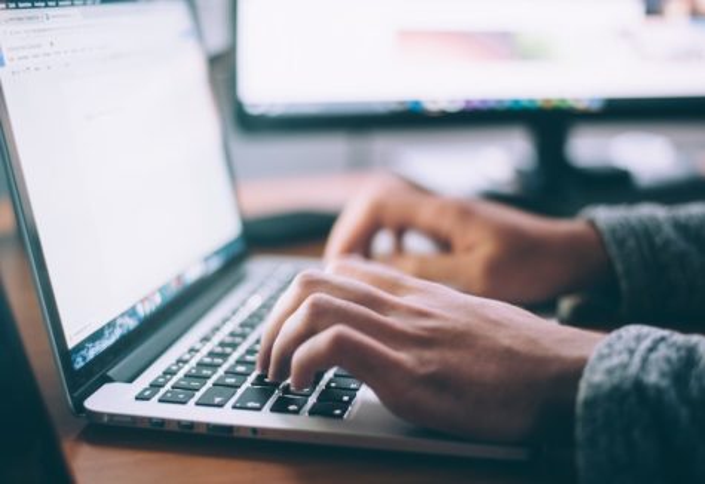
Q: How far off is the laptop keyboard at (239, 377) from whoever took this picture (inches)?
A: I'd estimate 25.9in.
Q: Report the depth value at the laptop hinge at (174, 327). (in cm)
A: About 73.8cm.
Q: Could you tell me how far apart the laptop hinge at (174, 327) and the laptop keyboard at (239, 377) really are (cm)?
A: Roughly 9.7cm.
